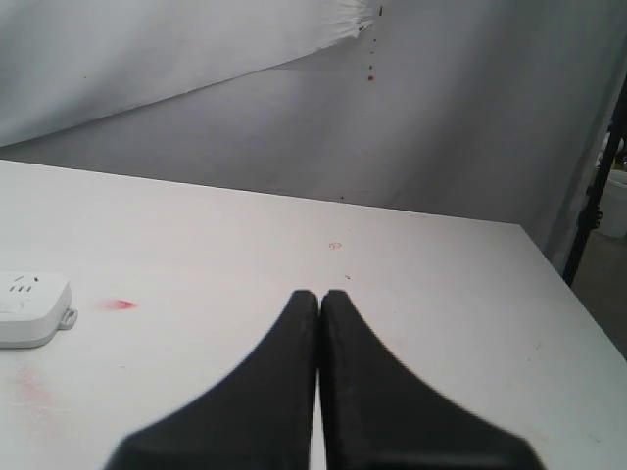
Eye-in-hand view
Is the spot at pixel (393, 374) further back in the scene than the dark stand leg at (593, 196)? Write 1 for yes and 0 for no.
0

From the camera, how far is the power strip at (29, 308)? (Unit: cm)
37.3cm

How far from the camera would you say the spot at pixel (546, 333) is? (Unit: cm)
47.4cm

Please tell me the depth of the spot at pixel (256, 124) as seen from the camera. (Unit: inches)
33.3in

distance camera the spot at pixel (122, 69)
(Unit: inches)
31.1in

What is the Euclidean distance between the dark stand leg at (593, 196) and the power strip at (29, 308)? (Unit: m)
0.833m

